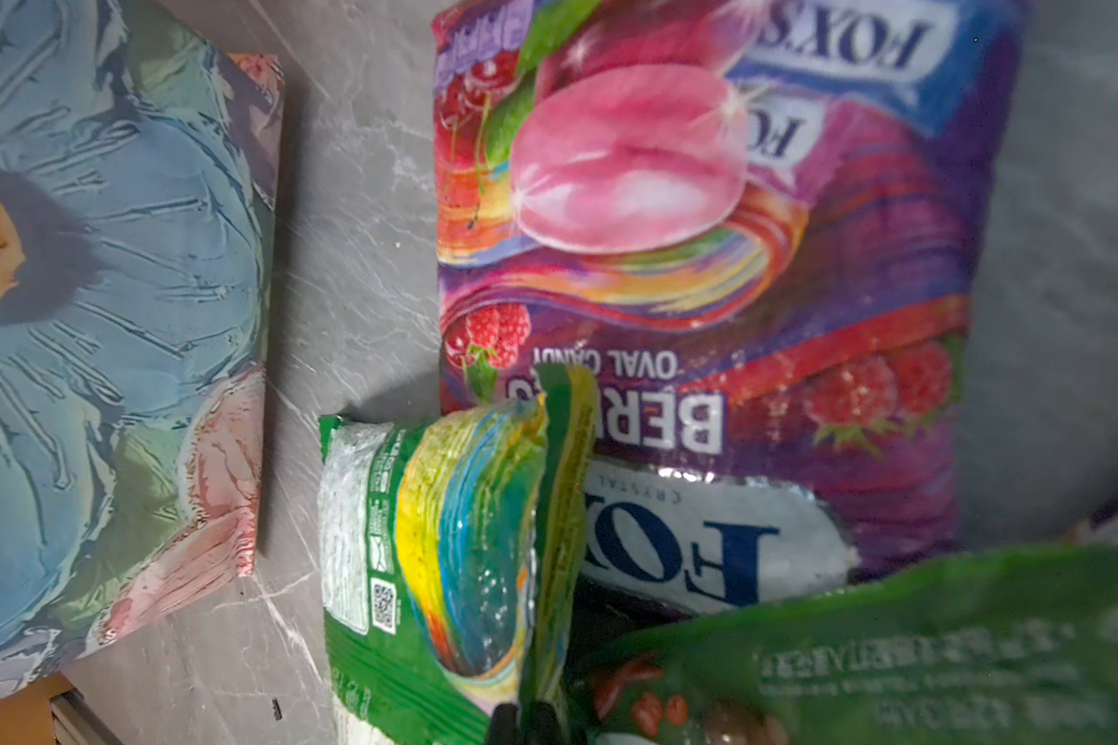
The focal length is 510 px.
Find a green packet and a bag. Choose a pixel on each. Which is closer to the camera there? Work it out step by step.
Green packet: pixel (983, 727), depth ≈ 6.5 cm
Bag: pixel (715, 167), depth ≈ 8.9 cm
Compare the depths: 6.5 < 8.9
Closer to the camera: green packet
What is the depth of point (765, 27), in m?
0.083
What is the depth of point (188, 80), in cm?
16.1
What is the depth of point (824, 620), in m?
0.088
